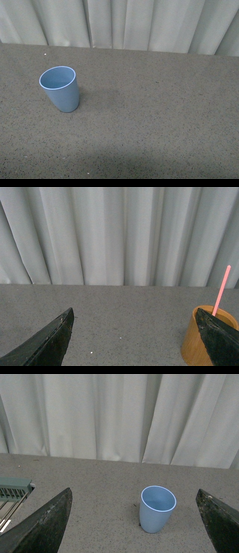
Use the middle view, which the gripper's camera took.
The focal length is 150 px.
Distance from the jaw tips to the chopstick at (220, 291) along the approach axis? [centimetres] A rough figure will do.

19

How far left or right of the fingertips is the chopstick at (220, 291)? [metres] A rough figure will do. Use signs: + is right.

+0.21

